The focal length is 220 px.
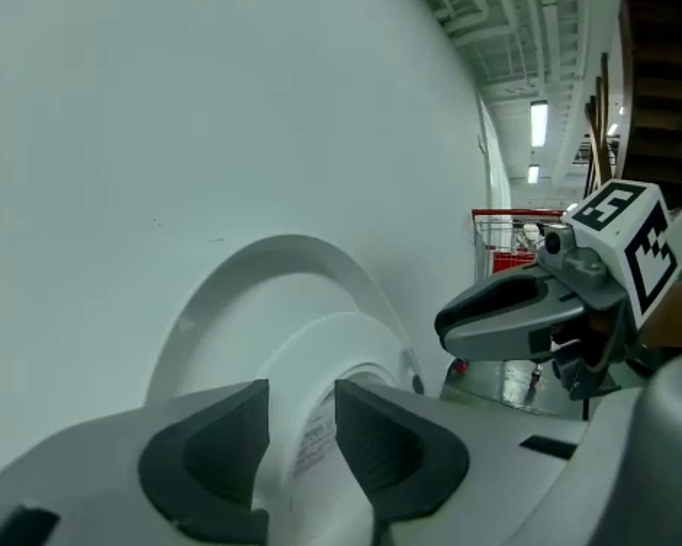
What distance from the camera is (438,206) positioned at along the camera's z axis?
2.241 feet

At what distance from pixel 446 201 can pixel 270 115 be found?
68.5cm

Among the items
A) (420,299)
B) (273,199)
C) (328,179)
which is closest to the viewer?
(273,199)

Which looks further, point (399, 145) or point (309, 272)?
point (399, 145)

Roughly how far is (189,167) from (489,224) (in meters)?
1.428

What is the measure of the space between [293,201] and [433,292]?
55.6cm

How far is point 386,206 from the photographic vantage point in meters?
0.440

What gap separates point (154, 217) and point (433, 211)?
2.207 feet

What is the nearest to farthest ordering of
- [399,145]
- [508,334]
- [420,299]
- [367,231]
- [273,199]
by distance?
[508,334], [273,199], [367,231], [399,145], [420,299]

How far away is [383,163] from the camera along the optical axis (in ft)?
1.410

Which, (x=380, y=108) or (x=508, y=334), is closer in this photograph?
(x=508, y=334)

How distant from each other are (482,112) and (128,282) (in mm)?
2489

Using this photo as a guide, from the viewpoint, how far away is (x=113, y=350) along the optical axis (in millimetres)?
119

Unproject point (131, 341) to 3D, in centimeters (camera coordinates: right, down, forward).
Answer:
(-17.4, 6.0, 13.1)

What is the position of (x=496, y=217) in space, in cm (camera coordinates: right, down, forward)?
(88.8, -31.0, 112.8)

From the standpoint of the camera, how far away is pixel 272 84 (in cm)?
23.7

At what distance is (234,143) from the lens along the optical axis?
0.208 m

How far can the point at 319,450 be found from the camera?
24.5cm

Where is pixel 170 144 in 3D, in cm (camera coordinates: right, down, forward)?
(-15.9, -12.6, 15.5)

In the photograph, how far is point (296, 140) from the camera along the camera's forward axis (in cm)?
27.2

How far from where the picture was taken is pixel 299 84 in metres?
0.270

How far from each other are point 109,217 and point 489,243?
1.610 metres

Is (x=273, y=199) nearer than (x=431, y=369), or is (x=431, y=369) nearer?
(x=273, y=199)
